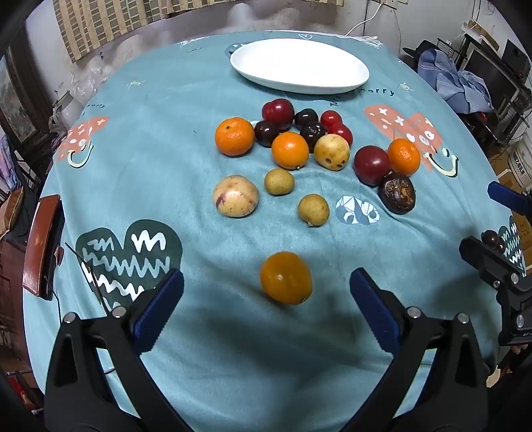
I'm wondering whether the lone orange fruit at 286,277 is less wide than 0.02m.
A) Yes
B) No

B

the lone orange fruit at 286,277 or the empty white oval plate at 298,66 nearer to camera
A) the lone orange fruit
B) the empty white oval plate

A

